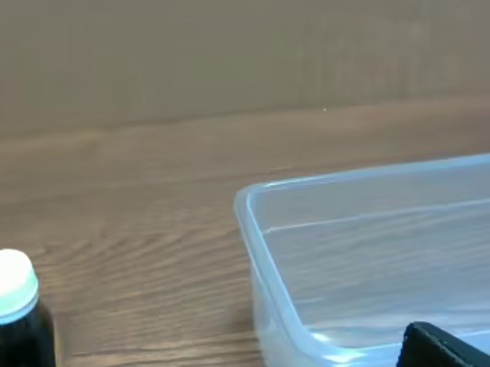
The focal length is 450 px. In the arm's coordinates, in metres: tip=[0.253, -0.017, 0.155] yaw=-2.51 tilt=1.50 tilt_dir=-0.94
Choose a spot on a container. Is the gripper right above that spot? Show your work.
Container: pixel (469, 245)
Spot straight below the gripper: below the image
Gap right in the image ≈ 0.208 m
Gap up in the image ≈ 0.197 m
Image right, in the arm's axes = (cos(yaw), sin(yaw)) = (cos(-2.51), sin(-2.51)) = (-0.807, -0.590)
Image up, in the arm's axes = (-sin(yaw), cos(yaw)) = (0.590, -0.807)
Move = gap right × image right + gap up × image up = 0.208 × (-0.807, -0.590) + 0.197 × (0.590, -0.807) = (-0.052, -0.282) m
Target = tip + move = (0.253, -0.017) + (-0.052, -0.282) = (0.201, -0.299) m
Distance to move = √((-0.052)² + (-0.282)²) = 0.287 m
Lined up (within 0.02 m)? 0.287 ≥ 0.02, so no
